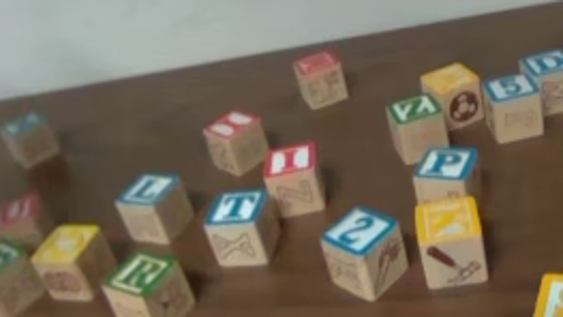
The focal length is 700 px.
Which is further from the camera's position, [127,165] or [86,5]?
[86,5]

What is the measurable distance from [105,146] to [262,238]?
229mm

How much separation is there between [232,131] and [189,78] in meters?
0.19

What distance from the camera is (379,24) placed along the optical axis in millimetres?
613

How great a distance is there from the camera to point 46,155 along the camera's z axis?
22.57 inches

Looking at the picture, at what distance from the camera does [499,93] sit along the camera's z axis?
416 mm

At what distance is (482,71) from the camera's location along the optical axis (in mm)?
507

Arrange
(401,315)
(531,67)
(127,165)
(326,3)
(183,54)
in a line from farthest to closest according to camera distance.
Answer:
(183,54)
(326,3)
(127,165)
(531,67)
(401,315)

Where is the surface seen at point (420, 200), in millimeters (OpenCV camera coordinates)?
(76, 23, 374)

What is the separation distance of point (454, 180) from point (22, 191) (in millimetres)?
335

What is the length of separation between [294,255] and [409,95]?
0.18 m

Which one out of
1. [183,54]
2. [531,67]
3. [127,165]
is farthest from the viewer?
[183,54]

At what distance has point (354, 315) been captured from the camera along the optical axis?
0.34m

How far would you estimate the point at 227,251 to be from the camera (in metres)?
0.39

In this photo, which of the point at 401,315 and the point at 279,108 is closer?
the point at 401,315

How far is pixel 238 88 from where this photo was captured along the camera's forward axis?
1.952ft

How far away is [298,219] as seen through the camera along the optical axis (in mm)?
416

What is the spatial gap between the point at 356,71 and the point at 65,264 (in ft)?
0.91

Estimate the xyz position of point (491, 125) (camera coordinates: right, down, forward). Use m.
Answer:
(0.132, -0.021, 0.424)

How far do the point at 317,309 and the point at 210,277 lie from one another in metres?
0.07

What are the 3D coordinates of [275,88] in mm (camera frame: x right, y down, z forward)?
(-4, -58, 576)

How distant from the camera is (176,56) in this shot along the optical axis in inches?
25.91
